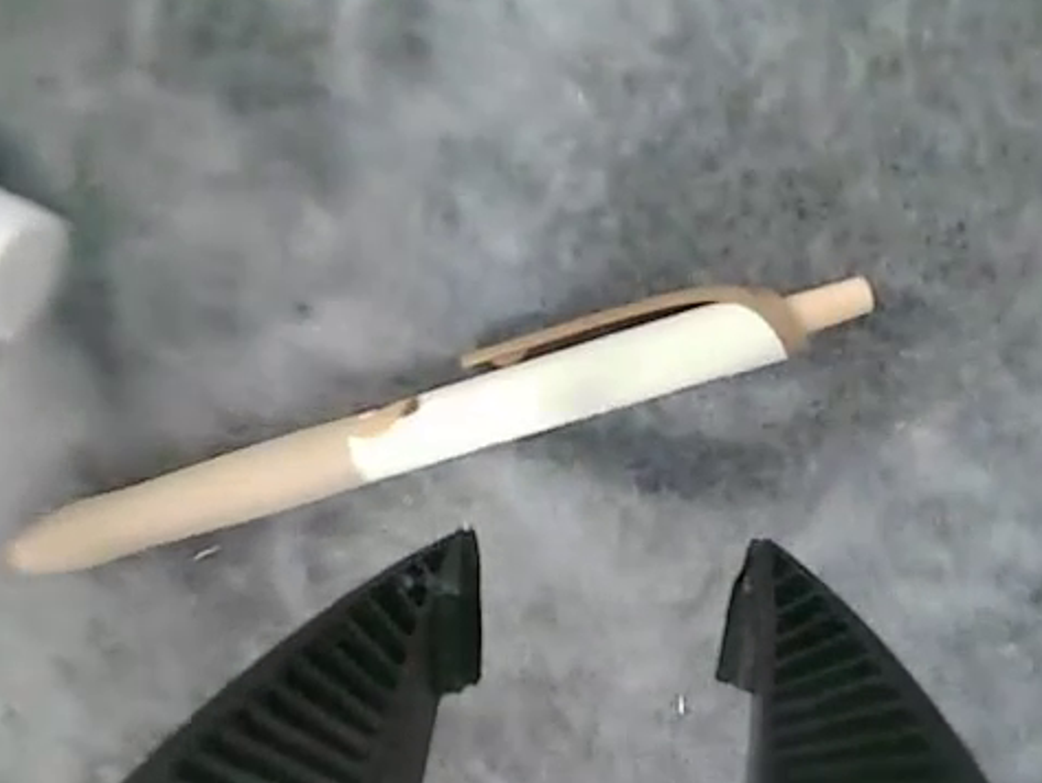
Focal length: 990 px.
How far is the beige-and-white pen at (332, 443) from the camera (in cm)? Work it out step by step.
Physical size ≈ 15.1 cm
Edges: (13, 539), (870, 283)
Apparent size = √((870 - 13)² + (539 - 283)²) = 894 px
Depth = focal length × physical size / apparent size = 990 × 15.1 / 894 = 16.7 cm
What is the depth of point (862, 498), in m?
0.156
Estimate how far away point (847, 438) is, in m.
0.154
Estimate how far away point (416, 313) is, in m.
0.157
